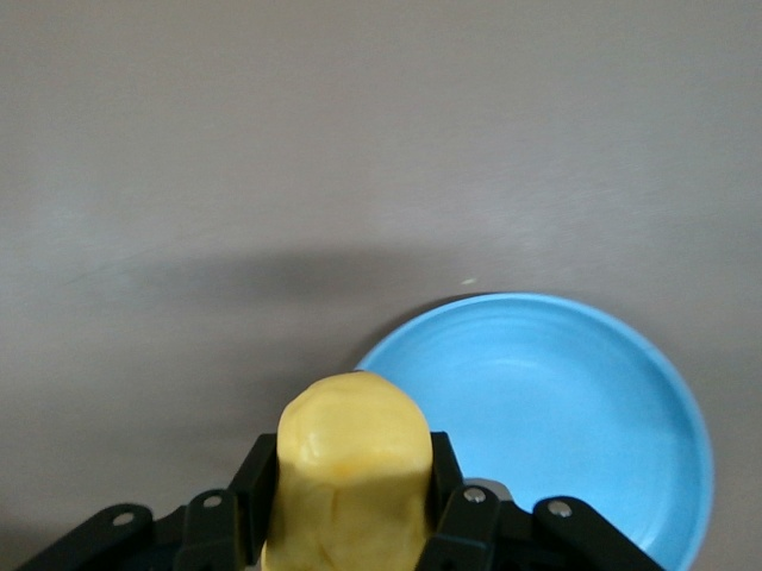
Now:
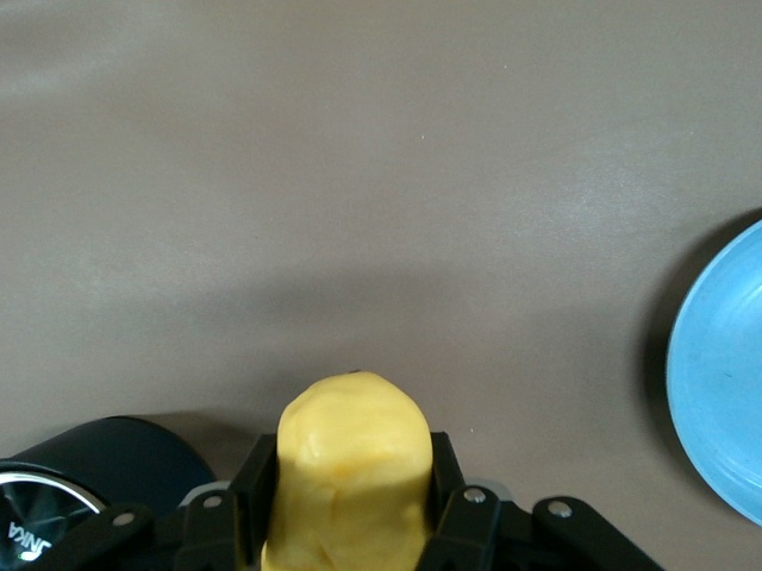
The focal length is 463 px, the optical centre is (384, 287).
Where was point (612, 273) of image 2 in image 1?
[297, 345]
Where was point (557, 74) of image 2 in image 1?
[252, 135]
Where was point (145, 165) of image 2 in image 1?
out of view
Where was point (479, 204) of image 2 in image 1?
[172, 261]
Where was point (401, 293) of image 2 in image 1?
[96, 344]
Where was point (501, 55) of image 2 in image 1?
[199, 109]
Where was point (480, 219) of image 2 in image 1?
[172, 277]
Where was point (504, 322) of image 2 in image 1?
[193, 384]
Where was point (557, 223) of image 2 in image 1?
[246, 288]
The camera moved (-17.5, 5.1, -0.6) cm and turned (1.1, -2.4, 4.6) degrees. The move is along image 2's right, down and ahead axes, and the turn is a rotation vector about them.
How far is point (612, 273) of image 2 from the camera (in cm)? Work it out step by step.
Same point in image 1: (297, 345)
Lens distortion: small
Without the rotation = (297, 345) rotated by (-1.1, 2.4, -4.6) degrees = (322, 360)
Disparity in x = 322 − 612 = -290 px
Pixels from centre = 322 − 384 = -62 px
Depth = (focal length × move right − pixels from centre × move ahead) ÷ disparity = (463 × (-17.5) − (-62) × (-0.6)) ÷ (-290) = (-8102.5 − 37.2) ÷ (-290) = -8139.7 ÷ (-290) = 28.1 cm
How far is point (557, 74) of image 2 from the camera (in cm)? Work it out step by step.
Same point in image 1: (252, 135)
Lens distortion: small
Without the rotation = (252, 135) rotated by (-1.1, 2.4, -4.6) degrees = (262, 157)
Disparity in x = 262 − 557 = -295 px
Pixels from centre = 262 − 384 = -122 px
Depth = (focal length × move right − pixels from centre × move ahead) ÷ disparity = (463 × (-17.5) − (-122) × (-0.6)) ÷ (-295) = (-8102.5 − 73.2) ÷ (-295) = -8175.7 ÷ (-295) = 27.7 cm
